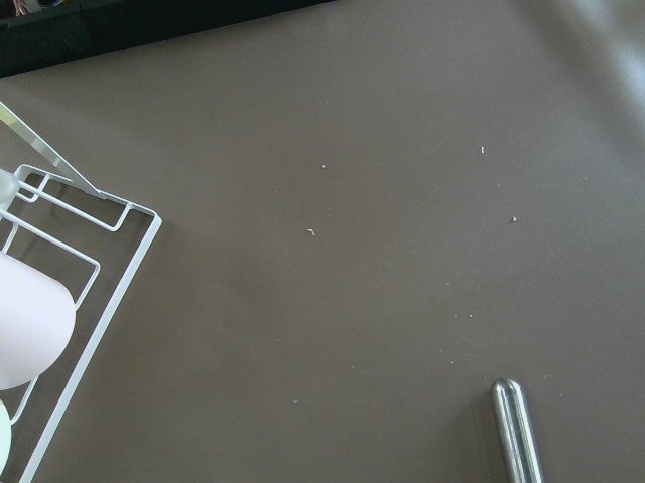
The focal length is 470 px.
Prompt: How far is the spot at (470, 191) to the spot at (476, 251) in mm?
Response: About 55 millimeters.

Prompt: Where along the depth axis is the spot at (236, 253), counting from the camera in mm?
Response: 394 millimeters or so.

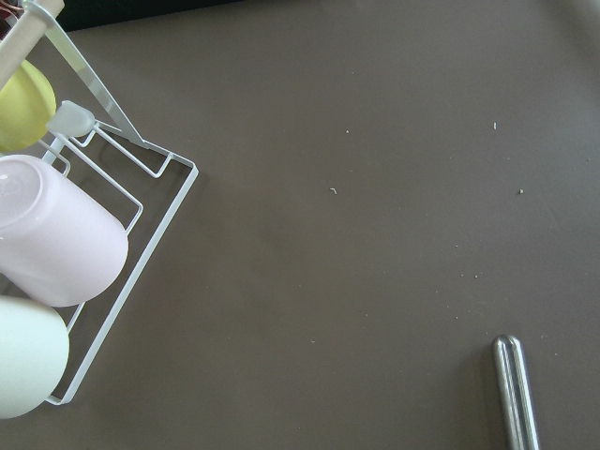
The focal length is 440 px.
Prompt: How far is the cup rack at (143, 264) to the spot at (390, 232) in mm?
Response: About 222 millimeters.

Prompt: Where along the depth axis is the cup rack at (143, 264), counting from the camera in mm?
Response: 382 millimeters or so.

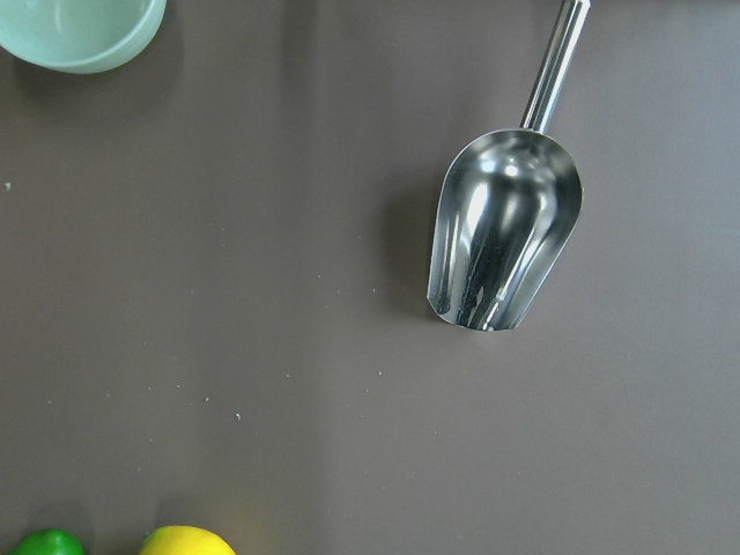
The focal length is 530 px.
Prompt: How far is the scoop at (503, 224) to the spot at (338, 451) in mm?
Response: About 211 millimeters.

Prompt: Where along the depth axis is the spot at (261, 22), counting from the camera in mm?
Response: 419 millimeters or so.

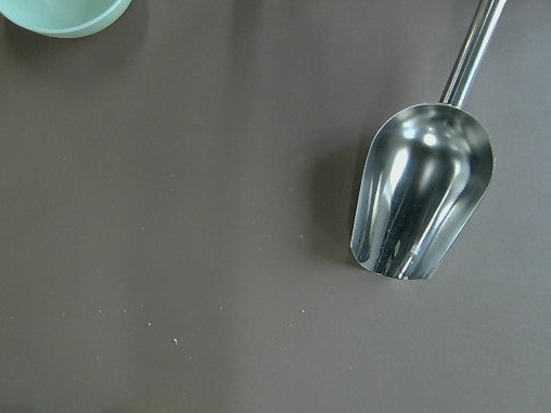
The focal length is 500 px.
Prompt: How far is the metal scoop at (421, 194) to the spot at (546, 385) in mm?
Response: About 190 millimeters.

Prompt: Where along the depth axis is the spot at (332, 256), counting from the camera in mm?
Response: 438 millimeters or so.

